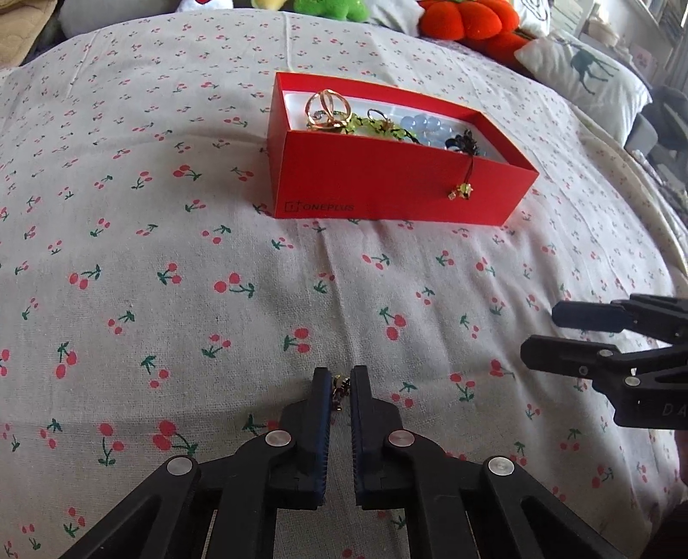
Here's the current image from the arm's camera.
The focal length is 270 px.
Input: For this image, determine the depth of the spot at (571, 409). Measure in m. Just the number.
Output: 0.131
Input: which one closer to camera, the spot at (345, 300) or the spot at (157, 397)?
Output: spot at (157, 397)
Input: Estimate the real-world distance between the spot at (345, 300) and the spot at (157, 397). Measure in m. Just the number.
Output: 0.096
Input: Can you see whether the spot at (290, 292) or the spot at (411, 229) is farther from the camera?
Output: spot at (411, 229)
